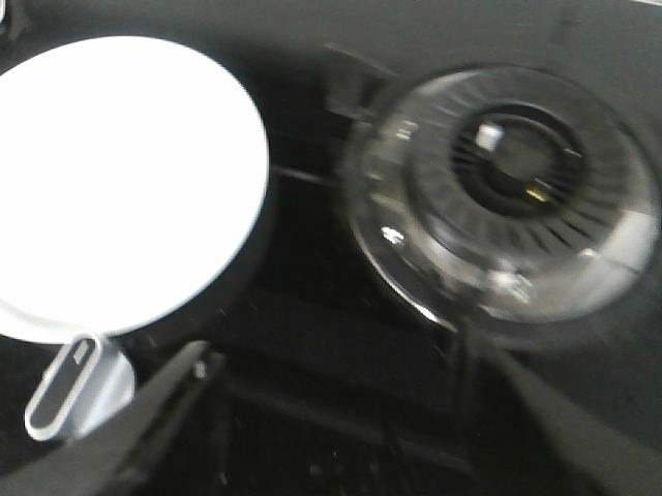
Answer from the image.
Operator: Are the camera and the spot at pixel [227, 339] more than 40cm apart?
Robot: No
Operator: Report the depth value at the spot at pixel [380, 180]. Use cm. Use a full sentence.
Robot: In this image, the depth of the spot at pixel [380, 180] is roughly 28.3cm.
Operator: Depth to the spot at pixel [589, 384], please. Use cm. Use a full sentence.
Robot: Looking through the camera, the spot at pixel [589, 384] is about 24.5cm away.
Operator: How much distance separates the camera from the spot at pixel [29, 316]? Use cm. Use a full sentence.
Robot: The spot at pixel [29, 316] appears at a camera distance of 24.5cm.
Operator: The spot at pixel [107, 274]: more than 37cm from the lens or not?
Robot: No
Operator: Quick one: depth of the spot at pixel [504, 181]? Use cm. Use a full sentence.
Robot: The distance from the camera to the spot at pixel [504, 181] is 25.6cm.
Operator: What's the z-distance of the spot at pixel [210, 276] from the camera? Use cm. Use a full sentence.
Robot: The image puts the spot at pixel [210, 276] at a depth of 25.0cm.
